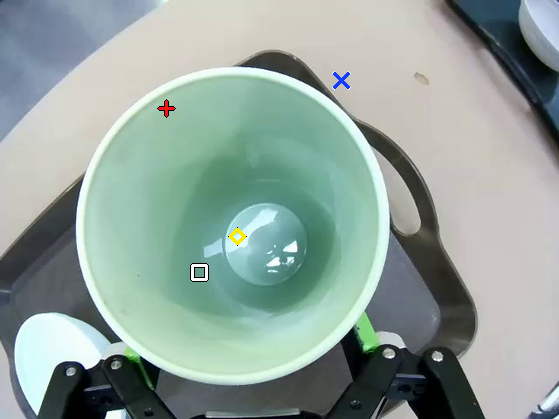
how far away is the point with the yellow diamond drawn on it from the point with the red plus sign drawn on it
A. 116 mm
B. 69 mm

A. 116 mm

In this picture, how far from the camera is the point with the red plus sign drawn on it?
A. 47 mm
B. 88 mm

B. 88 mm

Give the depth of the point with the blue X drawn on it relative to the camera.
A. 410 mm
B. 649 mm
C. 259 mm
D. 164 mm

C. 259 mm

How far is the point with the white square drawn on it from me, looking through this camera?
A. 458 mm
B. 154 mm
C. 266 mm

B. 154 mm

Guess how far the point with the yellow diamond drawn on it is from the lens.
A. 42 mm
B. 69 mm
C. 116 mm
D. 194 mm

D. 194 mm

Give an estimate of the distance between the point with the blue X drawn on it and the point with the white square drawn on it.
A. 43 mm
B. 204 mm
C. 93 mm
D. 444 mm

B. 204 mm

